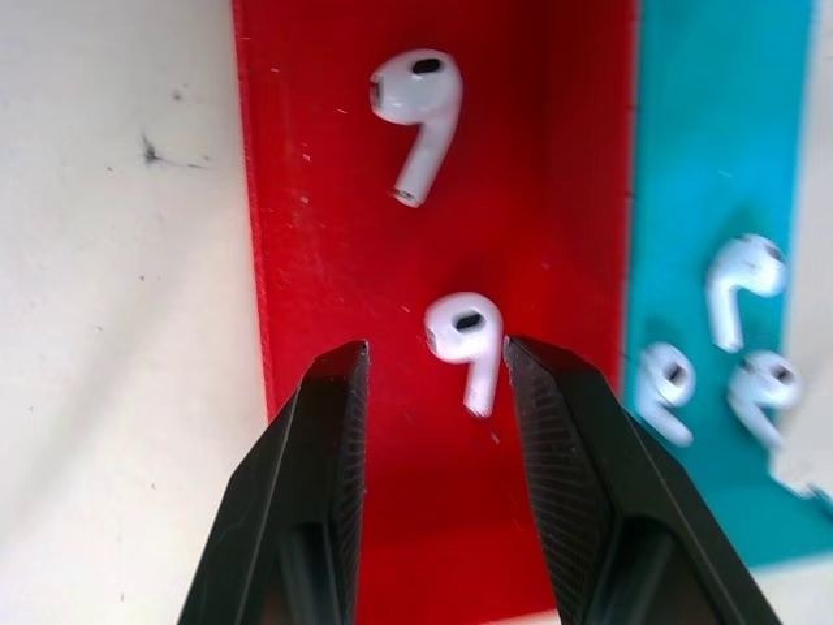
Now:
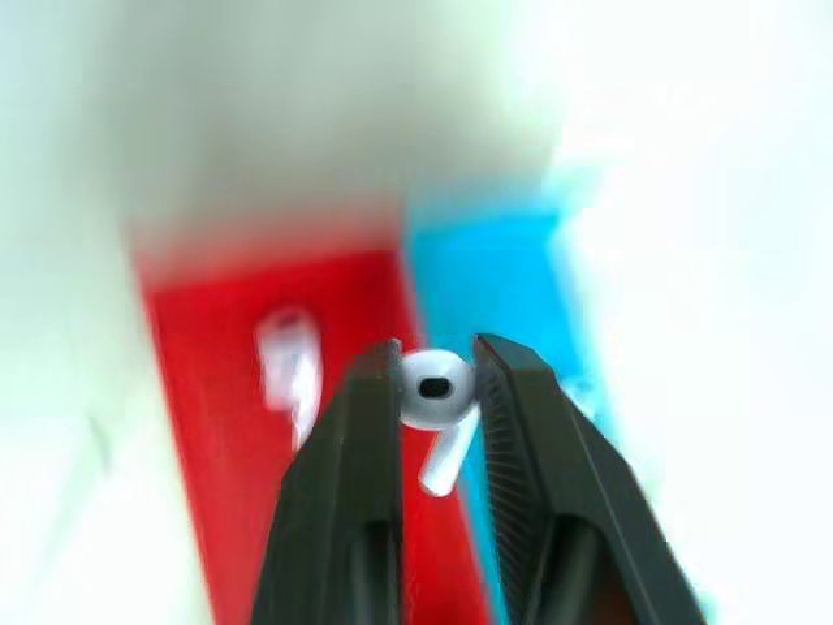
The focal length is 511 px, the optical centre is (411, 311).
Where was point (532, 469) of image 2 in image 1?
on the gripper
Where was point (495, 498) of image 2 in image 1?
on the gripper
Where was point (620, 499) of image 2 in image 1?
on the gripper
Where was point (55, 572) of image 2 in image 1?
[53, 262]
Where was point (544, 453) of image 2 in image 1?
on the gripper
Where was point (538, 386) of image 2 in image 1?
on the gripper
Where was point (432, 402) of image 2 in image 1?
moved
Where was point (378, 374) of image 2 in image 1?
on the gripper
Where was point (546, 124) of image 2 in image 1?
out of view
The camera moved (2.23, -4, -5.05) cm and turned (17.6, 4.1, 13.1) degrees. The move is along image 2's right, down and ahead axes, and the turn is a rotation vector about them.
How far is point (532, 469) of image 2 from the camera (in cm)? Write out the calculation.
Same point in image 1: it moves with the camera, so can't triangulate
Depth ≈ 6.3 cm
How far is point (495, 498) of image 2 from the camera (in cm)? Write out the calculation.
Same point in image 1: it moves with the camera, so can't triangulate
Depth ≈ 7.6 cm
